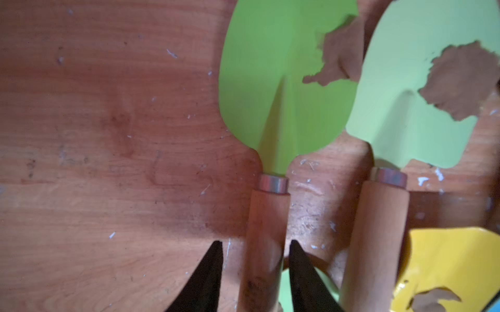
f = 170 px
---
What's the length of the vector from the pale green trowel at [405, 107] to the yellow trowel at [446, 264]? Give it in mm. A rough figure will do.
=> 92 mm
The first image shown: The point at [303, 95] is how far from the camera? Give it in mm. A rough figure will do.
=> 99 mm
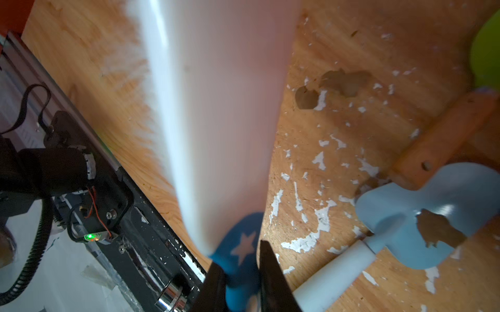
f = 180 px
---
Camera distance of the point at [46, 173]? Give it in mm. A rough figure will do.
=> 214 mm
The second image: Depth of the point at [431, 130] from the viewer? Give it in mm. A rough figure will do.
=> 132 mm
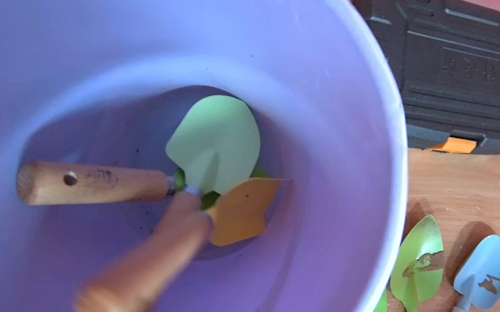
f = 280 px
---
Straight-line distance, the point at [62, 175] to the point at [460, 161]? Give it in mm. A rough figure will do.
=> 407 mm
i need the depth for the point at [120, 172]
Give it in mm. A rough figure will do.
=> 191 mm
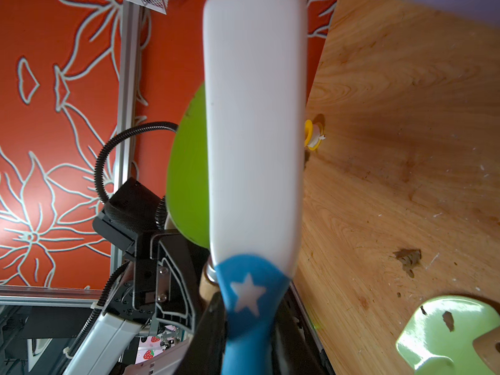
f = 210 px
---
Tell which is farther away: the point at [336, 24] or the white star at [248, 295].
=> the point at [336, 24]
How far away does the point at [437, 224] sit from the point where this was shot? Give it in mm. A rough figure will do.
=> 215 mm
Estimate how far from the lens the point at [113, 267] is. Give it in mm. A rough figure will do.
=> 601 mm
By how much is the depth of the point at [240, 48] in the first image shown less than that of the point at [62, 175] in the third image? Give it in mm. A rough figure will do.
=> 71 mm
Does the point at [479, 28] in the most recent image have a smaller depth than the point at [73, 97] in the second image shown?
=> yep
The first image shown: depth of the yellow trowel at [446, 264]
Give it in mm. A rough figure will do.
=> 105 mm
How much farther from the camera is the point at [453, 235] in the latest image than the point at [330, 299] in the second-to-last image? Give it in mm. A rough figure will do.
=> 62 mm
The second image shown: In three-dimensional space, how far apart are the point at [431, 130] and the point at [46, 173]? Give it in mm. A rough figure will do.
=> 395 mm
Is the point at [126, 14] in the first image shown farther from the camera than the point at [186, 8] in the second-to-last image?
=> nope
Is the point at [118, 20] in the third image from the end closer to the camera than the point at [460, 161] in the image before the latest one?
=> yep
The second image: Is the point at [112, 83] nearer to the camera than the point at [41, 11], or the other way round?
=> the point at [112, 83]
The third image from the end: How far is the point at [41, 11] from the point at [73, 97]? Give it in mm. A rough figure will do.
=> 164 mm
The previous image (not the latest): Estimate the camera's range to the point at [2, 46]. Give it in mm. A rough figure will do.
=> 141 mm
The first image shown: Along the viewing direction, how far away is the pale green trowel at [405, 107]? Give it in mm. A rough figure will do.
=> 101 mm
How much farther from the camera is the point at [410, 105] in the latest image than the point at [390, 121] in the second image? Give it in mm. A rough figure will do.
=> 101 mm
